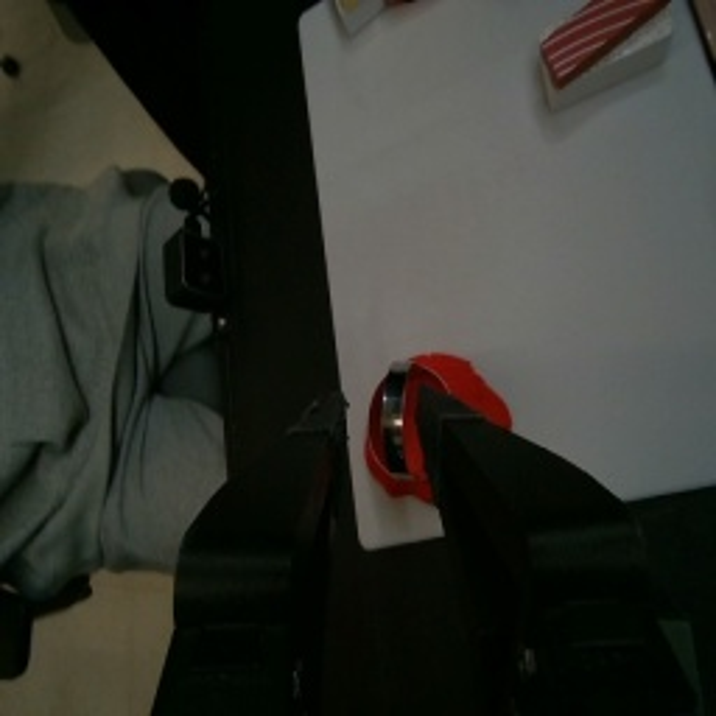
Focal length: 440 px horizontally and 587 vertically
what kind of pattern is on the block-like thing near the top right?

it has thin white stripes across a red top.

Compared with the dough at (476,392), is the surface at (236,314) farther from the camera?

Yes

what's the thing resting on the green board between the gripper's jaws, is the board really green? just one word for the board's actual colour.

white

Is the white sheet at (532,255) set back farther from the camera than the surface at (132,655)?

No

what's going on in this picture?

a black gripper is reaching over something red with a shiny metal piece on a white board, while someone in grey clothes sits beside the dark table.

